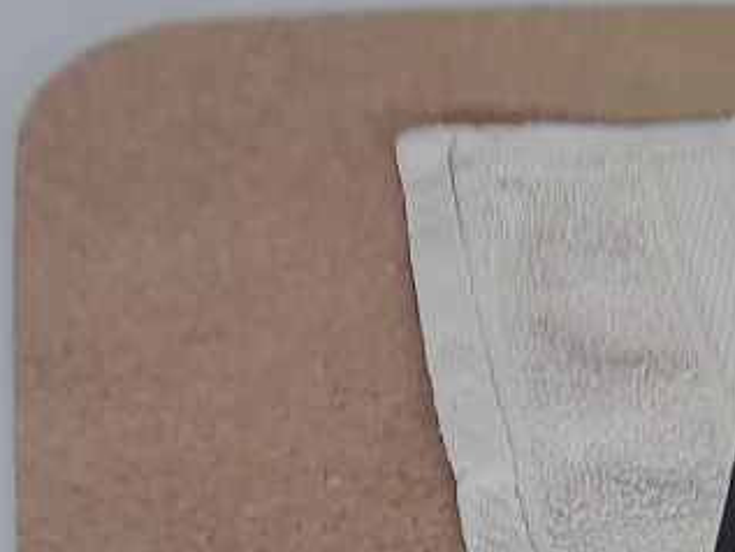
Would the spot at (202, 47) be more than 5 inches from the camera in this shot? yes
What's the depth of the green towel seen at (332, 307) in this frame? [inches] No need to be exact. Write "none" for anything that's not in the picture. none
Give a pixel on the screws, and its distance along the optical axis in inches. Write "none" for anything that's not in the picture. none
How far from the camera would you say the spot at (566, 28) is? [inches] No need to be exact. The estimated depth of the spot at (566, 28) from the camera is 13 inches.
